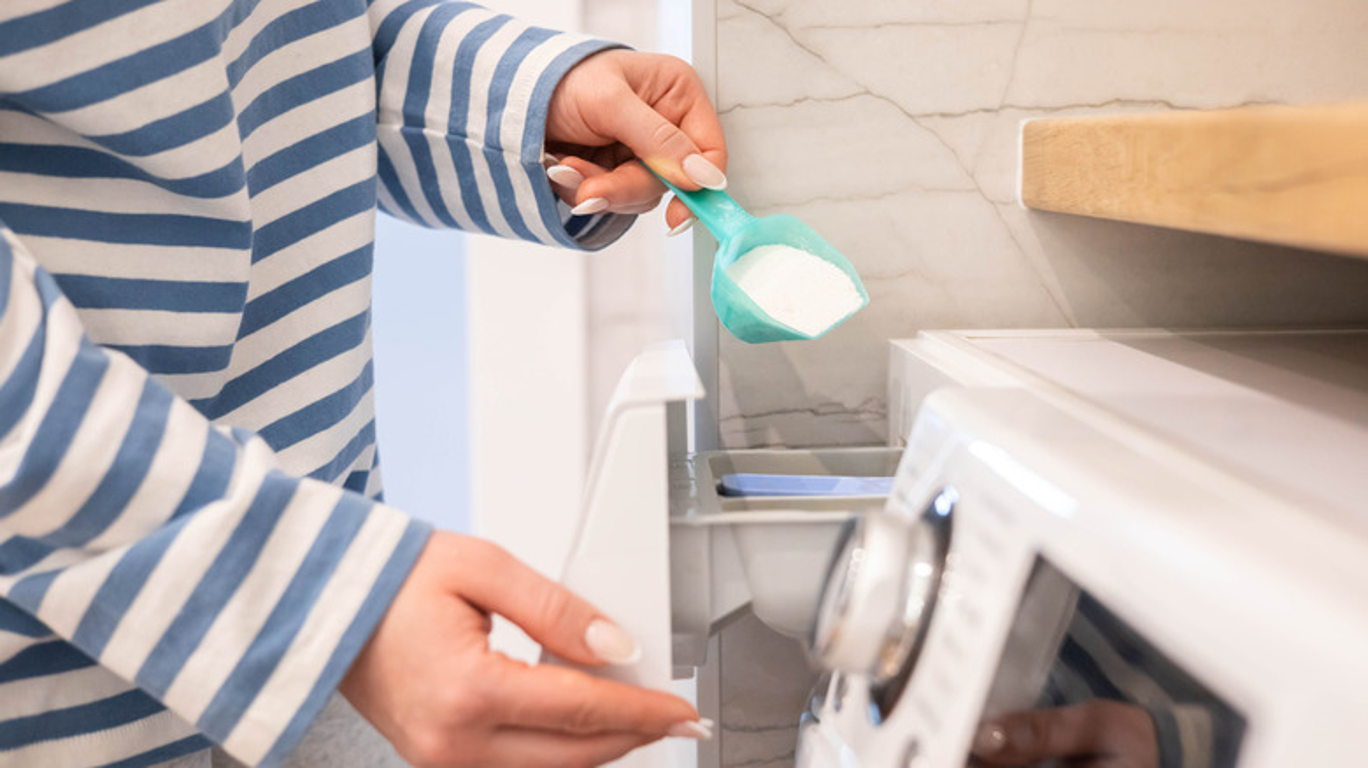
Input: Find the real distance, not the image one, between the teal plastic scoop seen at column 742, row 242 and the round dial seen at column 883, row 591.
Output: 11.2 inches.
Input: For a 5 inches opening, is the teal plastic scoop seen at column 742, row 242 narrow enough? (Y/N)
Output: Y.
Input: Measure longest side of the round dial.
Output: 2.5 inches.
